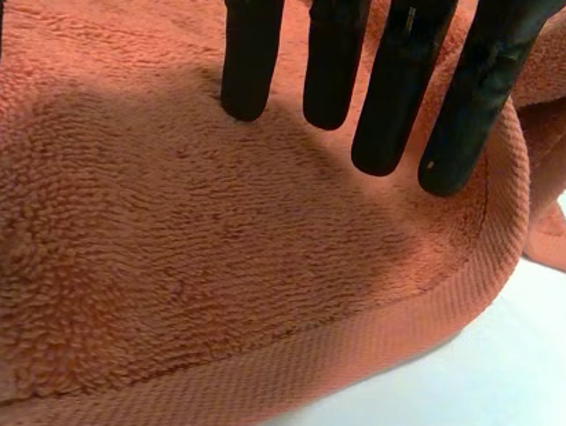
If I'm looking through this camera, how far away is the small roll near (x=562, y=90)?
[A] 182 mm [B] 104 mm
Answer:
[A]
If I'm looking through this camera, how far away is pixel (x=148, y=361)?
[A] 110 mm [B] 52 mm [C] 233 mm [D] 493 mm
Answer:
[A]
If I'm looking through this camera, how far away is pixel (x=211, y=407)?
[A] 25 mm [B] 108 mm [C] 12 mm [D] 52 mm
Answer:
[B]
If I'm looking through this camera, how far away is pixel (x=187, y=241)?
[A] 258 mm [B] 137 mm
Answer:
[B]
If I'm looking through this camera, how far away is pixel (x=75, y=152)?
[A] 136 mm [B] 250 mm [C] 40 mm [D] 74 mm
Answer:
[A]
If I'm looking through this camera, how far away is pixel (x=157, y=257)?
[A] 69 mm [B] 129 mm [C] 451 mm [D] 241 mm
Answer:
[B]
